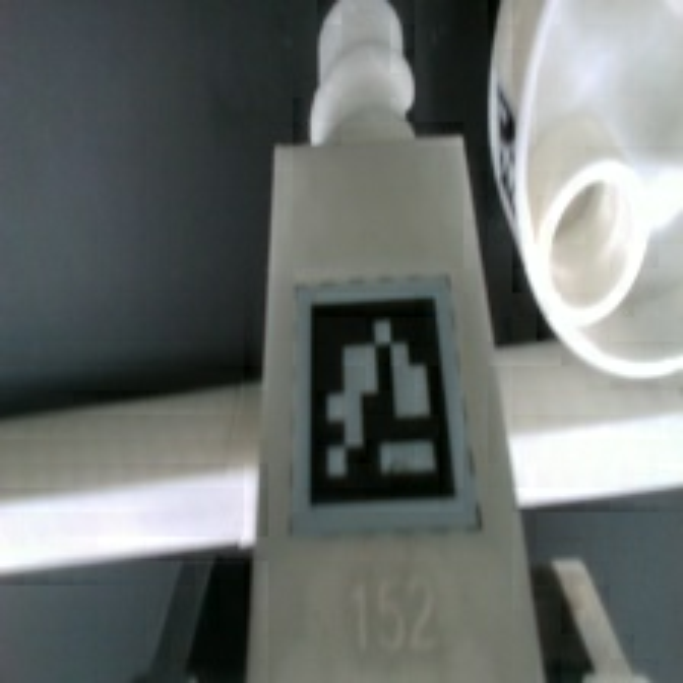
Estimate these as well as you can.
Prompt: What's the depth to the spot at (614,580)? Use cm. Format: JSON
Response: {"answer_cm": 24.0}

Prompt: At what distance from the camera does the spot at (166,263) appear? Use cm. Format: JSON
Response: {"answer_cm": 18.2}

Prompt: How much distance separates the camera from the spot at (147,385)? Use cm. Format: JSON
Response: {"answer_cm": 20.0}

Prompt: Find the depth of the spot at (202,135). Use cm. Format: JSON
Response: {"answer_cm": 16.6}

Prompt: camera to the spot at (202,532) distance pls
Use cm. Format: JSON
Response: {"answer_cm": 18.4}

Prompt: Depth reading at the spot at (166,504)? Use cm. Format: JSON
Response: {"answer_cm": 18.0}

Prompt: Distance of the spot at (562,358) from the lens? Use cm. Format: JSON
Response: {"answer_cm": 18.4}

